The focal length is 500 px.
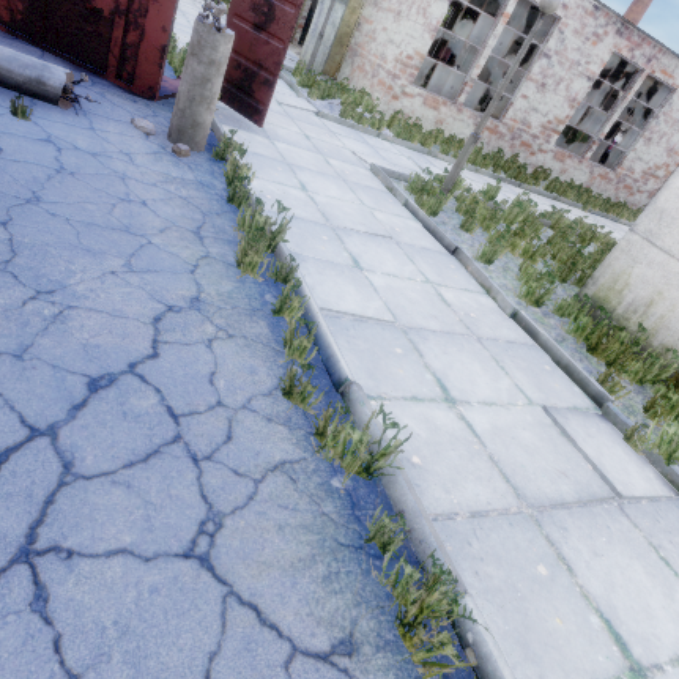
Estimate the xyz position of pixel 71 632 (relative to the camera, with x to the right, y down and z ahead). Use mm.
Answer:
(-996, 1084, 1823)

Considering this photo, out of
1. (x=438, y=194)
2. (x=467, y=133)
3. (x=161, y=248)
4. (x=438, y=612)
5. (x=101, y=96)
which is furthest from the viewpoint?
(x=467, y=133)

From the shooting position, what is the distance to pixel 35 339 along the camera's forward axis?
9.26 ft

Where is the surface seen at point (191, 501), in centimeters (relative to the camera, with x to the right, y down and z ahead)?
(-74, 80, 245)

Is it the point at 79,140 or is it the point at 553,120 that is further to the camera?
the point at 553,120

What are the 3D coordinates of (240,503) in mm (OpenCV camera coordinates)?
(-516, 838, 2569)

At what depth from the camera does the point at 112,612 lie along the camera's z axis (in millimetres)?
1934

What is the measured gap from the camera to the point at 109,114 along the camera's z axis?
6167mm

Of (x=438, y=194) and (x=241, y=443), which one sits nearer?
(x=241, y=443)

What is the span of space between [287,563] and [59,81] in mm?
5747

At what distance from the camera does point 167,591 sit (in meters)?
2.08

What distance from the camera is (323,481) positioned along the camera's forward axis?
293cm

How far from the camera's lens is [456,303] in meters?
5.92

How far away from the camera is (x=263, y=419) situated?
3110 mm

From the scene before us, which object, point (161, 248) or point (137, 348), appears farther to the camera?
point (161, 248)

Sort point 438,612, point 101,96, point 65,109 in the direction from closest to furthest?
1. point 438,612
2. point 65,109
3. point 101,96

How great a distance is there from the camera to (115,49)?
6.82 metres

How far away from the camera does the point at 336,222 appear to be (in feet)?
21.0

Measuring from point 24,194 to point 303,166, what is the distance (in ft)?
15.1

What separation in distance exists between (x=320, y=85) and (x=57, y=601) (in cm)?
1347

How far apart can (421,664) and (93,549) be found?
152cm

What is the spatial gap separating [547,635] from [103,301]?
3310 millimetres

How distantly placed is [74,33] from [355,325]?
20.1ft
